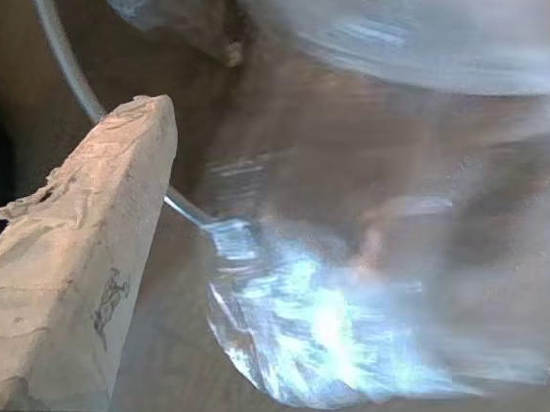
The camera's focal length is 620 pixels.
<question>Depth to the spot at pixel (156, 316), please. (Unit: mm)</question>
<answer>664</answer>
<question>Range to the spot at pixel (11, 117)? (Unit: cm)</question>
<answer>56.4</answer>
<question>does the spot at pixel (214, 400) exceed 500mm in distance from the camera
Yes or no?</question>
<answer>Yes</answer>
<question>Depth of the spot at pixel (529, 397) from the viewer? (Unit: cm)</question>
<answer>58.4</answer>
